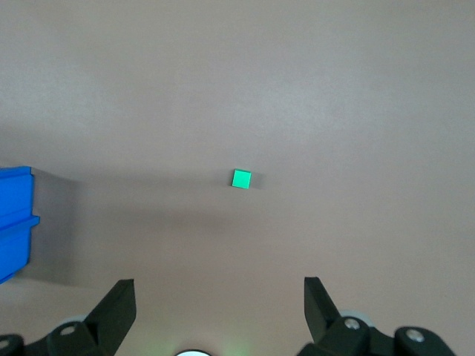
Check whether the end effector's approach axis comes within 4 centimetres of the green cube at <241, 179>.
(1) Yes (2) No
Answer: 1
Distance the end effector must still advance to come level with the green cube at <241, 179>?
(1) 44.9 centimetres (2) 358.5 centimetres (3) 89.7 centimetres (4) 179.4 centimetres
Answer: 1
